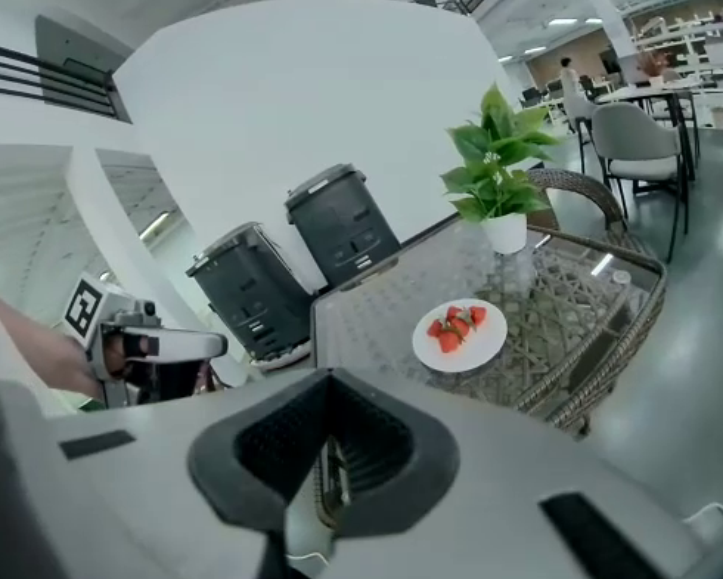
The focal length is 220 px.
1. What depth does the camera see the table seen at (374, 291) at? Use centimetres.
64.4 cm from the camera.
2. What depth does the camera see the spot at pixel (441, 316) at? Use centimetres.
40.0 cm from the camera.
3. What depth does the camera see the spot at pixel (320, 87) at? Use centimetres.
133.0 cm from the camera.
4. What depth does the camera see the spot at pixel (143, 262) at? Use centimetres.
118.5 cm from the camera.
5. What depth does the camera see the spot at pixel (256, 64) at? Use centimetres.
118.2 cm from the camera.
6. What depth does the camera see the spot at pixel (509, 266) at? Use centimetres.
44.1 cm from the camera.
